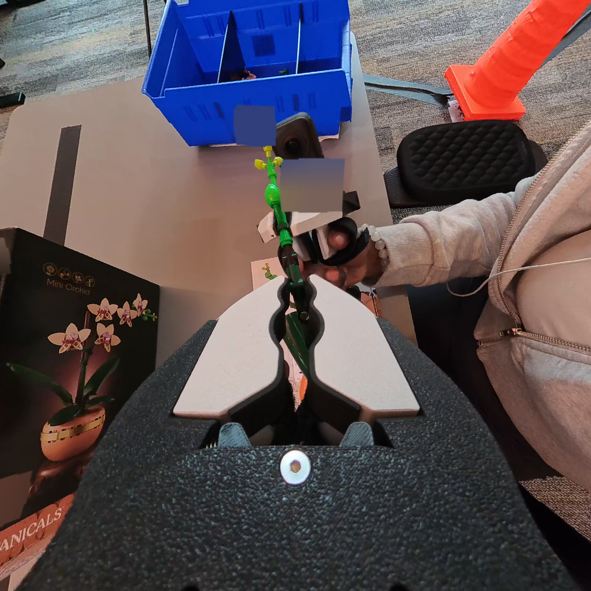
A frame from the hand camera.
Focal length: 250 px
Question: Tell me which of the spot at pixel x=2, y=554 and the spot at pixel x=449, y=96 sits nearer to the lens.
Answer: spot at pixel x=2, y=554

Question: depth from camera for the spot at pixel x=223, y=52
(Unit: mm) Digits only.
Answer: 389

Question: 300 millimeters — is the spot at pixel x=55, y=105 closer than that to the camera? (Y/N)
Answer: N

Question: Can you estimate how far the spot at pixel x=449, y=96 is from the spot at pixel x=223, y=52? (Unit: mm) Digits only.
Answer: 1317

